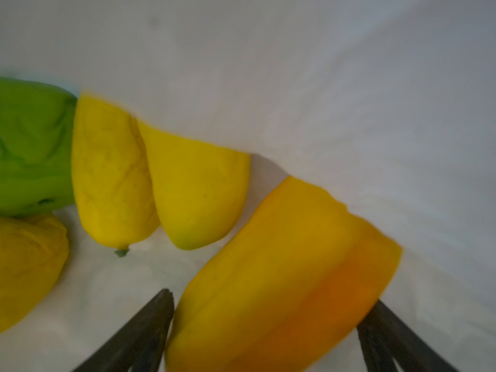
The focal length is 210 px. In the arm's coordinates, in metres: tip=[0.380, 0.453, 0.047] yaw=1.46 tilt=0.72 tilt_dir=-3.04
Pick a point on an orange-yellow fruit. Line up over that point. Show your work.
Orange-yellow fruit: at (286, 273)
Spot straight below the gripper: (259, 298)
Error right in the picture ≈ 0.013 m
Error up in the picture ≈ 0.015 m
Picture right, in the arm's axes = (cos(yaw), sin(yaw)) = (cos(1.46), sin(1.46)) = (0.111, 0.994)
Picture up, in the arm's axes = (-sin(yaw), cos(yaw)) = (-0.994, 0.111)
Move = error right × picture right + error up × picture up = 0.013 × (0.111, 0.994) + 0.015 × (-0.994, 0.111) = (-0.013, 0.015) m
Goal = tip + move = (0.380, 0.453) + (-0.013, 0.015) = (0.367, 0.468) m
Length of the move = √((-0.013)² + 0.015²) = 0.01985 m
Lined up before moving (within 0.02 m)? 0.01985 < 0.02, so yes
